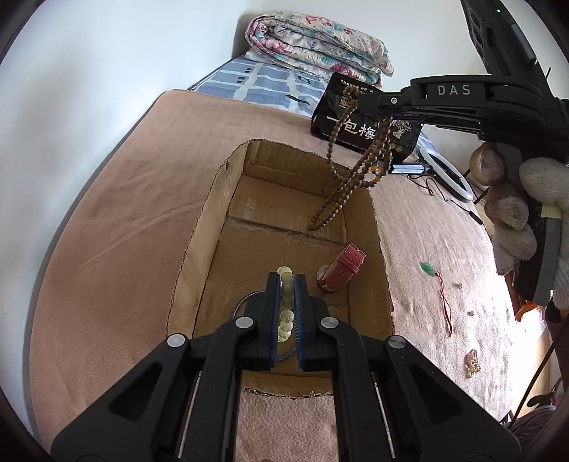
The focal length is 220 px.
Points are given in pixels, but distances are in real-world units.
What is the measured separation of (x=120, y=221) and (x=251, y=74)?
0.731 m

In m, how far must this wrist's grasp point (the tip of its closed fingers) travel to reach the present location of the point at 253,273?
0.096

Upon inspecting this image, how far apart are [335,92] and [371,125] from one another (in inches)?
4.04

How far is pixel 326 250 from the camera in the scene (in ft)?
0.856

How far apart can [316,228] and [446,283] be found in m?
0.256

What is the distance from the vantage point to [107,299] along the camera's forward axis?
0.508 feet

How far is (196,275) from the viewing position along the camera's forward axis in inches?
6.68

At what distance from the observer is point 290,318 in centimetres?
11.5

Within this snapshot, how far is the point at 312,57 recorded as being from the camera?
801 mm

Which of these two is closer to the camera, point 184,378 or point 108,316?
point 184,378

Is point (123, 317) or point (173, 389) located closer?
point (173, 389)

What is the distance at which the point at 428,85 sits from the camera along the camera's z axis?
83 mm

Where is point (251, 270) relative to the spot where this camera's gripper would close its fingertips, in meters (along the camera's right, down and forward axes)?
(-0.034, 0.013, 0.090)

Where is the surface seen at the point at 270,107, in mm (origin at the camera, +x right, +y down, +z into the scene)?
(-34, -271, 460)

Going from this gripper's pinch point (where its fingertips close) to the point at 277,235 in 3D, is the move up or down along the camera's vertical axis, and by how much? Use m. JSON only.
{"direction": "up", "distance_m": 0.022}

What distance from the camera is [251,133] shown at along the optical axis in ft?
1.238

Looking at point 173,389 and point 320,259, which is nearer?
point 173,389

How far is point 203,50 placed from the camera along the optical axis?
484 mm

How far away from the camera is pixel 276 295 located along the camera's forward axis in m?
0.102

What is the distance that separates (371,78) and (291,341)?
3.866 ft

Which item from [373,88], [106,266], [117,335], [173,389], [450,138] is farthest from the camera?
[450,138]

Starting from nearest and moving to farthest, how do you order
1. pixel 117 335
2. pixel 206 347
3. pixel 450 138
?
pixel 206 347
pixel 117 335
pixel 450 138

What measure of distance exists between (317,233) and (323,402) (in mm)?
197

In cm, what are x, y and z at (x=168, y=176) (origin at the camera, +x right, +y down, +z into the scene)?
(-16.0, -6.5, 26.5)

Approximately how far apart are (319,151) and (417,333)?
1.163 ft

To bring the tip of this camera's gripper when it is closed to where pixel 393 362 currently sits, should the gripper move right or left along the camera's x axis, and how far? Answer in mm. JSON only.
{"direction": "right", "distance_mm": 36}

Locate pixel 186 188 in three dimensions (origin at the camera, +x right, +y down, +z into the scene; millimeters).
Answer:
(-128, -46, 262)
